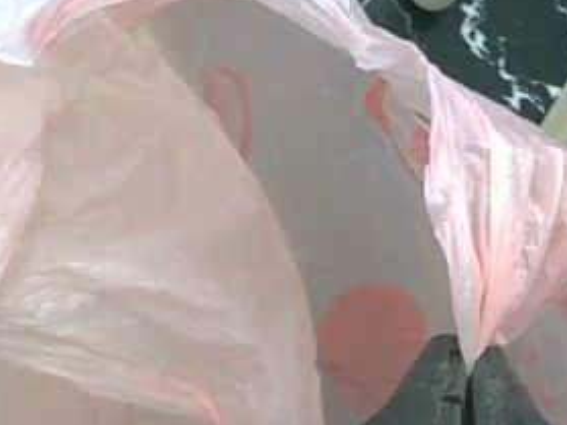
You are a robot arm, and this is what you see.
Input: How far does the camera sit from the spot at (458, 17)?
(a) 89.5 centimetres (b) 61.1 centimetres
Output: b
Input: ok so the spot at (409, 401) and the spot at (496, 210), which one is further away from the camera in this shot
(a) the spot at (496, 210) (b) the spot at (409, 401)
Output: a
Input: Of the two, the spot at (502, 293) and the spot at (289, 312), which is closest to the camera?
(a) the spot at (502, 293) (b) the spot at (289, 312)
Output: a
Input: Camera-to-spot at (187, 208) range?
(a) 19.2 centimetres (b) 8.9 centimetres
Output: a
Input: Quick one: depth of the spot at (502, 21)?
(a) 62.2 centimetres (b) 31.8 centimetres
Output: a
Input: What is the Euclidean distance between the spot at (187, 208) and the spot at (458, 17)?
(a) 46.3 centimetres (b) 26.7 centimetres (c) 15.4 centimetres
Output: a
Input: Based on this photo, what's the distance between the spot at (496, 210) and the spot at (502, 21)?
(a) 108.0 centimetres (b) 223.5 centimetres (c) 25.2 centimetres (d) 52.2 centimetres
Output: d
